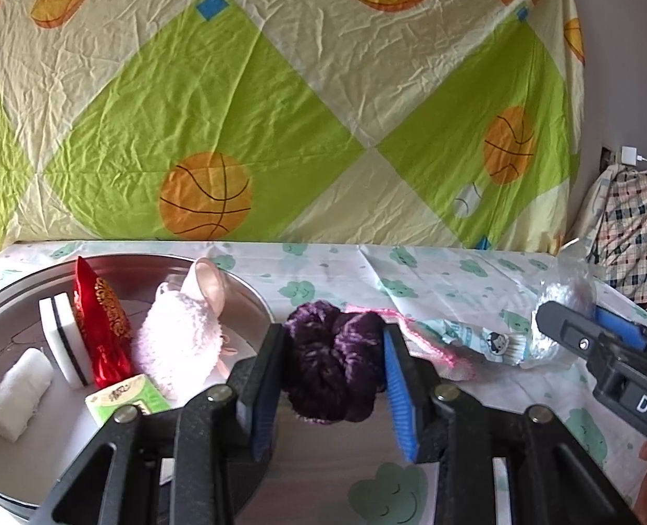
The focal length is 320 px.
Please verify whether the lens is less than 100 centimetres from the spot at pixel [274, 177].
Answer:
Yes
